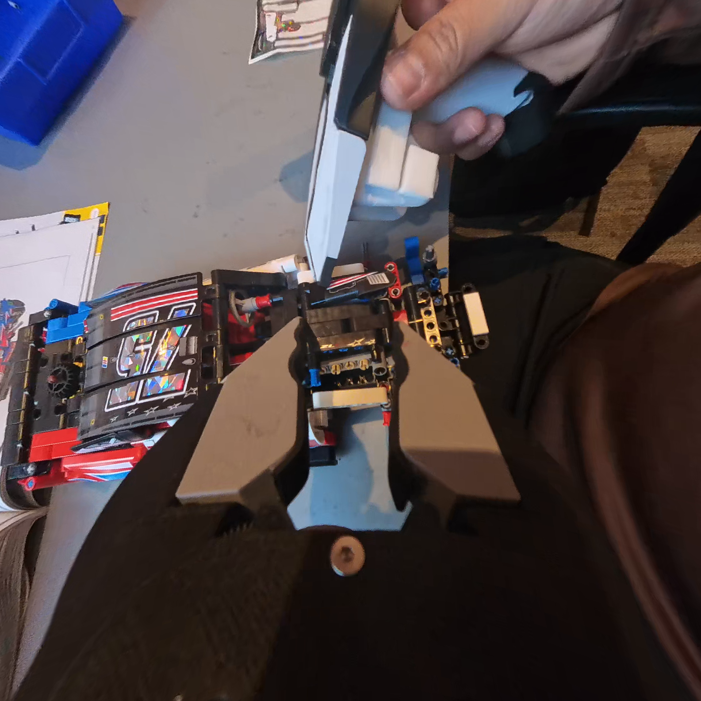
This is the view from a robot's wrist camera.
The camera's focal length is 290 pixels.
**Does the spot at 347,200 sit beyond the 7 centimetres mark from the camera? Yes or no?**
Yes.

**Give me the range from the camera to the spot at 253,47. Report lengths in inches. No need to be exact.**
Depth: 11 inches.

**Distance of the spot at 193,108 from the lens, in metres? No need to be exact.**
About 0.29 metres from the camera.

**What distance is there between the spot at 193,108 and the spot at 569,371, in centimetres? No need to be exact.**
Close to 40 centimetres.

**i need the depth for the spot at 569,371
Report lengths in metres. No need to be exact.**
That's 0.19 metres.

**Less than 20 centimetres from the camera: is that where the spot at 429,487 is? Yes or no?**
Yes.

